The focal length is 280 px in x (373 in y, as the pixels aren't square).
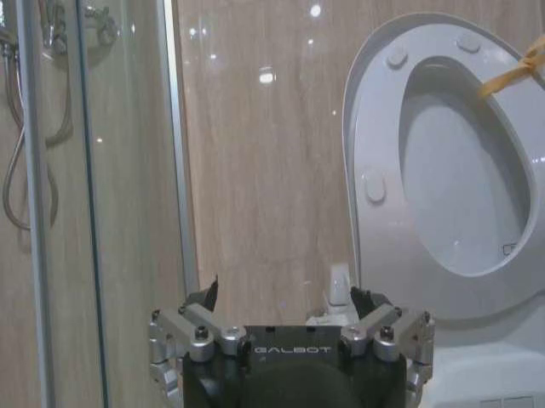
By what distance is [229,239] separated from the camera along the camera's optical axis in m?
0.794

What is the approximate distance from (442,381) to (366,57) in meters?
0.461

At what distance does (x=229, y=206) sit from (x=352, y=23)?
1.817 ft

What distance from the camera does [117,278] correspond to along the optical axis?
480 millimetres

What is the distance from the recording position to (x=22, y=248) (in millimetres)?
843

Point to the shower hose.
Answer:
(12, 169)

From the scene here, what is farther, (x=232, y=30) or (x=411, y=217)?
(x=232, y=30)

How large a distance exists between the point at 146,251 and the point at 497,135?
72.8cm

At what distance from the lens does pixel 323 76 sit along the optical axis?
2.694 ft

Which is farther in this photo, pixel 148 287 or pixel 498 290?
pixel 148 287

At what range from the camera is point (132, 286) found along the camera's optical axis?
0.531 m

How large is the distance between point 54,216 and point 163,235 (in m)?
0.332

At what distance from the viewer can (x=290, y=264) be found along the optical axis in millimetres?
778

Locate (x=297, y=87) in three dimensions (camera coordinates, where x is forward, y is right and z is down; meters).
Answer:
(0.826, 0.073, -0.273)

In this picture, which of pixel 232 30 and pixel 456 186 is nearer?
pixel 456 186

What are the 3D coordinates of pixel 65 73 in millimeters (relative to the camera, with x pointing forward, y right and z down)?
(422, -316, -155)

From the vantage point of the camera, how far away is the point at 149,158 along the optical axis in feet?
2.176

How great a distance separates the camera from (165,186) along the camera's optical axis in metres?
0.725
